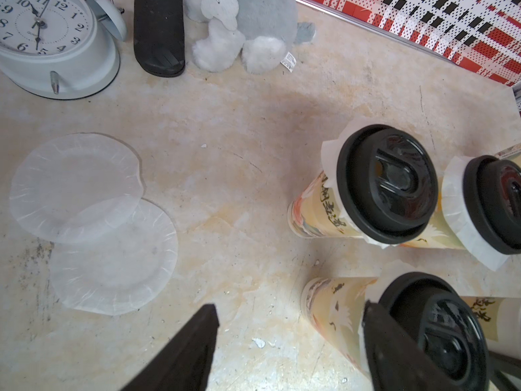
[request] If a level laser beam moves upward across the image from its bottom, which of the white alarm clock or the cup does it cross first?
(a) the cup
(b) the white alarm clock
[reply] (a)
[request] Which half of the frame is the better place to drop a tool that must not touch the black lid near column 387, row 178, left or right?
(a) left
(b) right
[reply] (a)
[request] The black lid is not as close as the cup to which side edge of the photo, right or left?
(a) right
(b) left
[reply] (a)
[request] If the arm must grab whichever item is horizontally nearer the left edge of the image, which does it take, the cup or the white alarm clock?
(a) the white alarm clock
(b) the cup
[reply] (a)
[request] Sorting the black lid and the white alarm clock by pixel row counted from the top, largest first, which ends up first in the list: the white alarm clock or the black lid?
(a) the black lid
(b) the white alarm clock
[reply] (a)
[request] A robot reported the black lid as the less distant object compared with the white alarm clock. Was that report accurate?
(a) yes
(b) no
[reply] (a)
